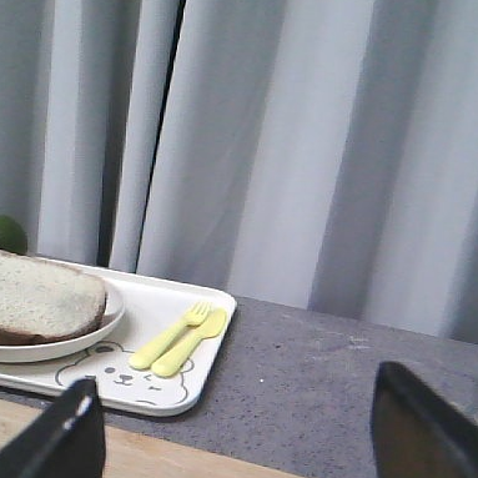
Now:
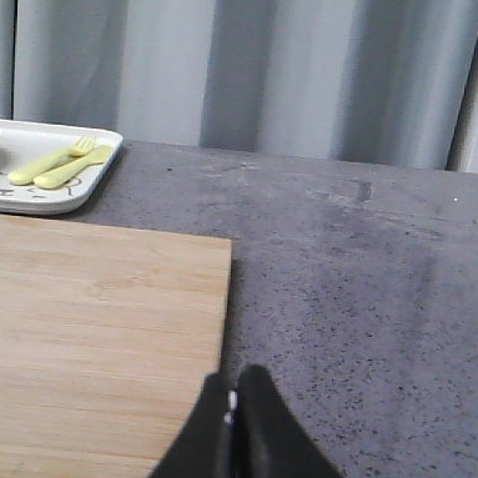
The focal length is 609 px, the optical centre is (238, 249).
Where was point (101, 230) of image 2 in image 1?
[211, 460]
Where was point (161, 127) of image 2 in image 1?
[272, 284]
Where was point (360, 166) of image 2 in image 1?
[473, 351]
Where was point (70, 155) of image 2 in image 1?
[187, 325]
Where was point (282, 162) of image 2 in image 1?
[391, 339]
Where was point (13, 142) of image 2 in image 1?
[135, 303]
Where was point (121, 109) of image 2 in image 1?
[236, 262]
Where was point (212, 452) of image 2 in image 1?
on the gripper
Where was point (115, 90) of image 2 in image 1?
[232, 245]
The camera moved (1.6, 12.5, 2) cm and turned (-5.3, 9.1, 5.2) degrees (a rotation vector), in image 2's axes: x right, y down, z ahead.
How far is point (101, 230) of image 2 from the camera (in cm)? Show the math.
In image 1: (211, 460)
Lens distortion: small
Without the rotation = (211, 460) rotated by (5.3, -9.1, -5.2) degrees = (131, 408)
Shift in y = 408 - 230 = 178 px
Pixels from centre = 408 - 249 = 159 px
Depth = (focal length * move down - pixels from centre * move ahead) / shift = (609 * 12.5 - 159 * 2) / 178 = (7612.5 - 318) / 178 = 7294.5 / 178 = 41.0 cm
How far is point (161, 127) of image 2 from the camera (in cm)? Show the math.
In image 1: (272, 284)
Lens distortion: small
Without the rotation = (272, 284) rotated by (5.3, -9.1, -5.2) degrees = (176, 229)
Shift in y = 229 - 127 = 102 px
Pixels from centre = 229 - 249 = -20 px
Depth = (focal length * move down - pixels from centre * move ahead) / shift = (609 * 12.5 - (-20) * 2) / 102 = (7612.5 - (-40)) / 102 = 7652.5 / 102 = 75.0 cm
